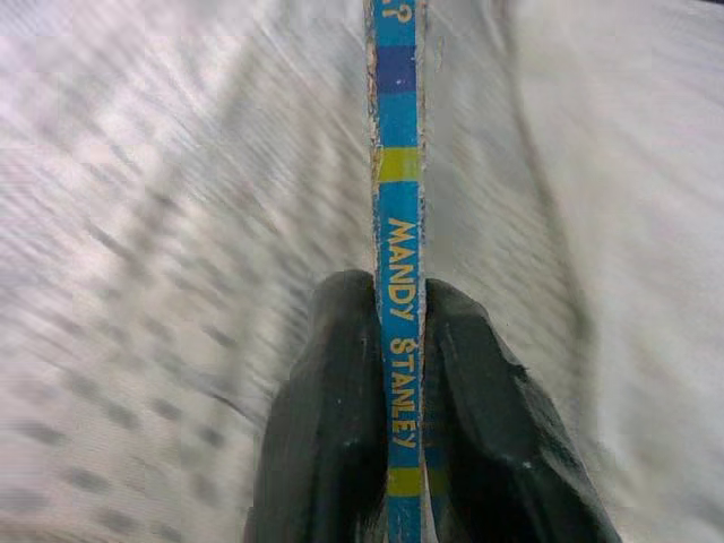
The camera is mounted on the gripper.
Input: Estimate the camera's range to pixel [438, 345].
Output: Around 7.0 cm.
Input: Estimate the camera's range to pixel [265, 336].
Output: Depth: 20.0 cm.
Input: Quick one: pixel [494, 355] nearer the lens than pixel [135, 466]? Yes or no?
Output: yes
Input: Ranking pixel [505, 355] and pixel [39, 171] by distance from the camera, which comes out farther?
Output: Farther: pixel [39, 171]
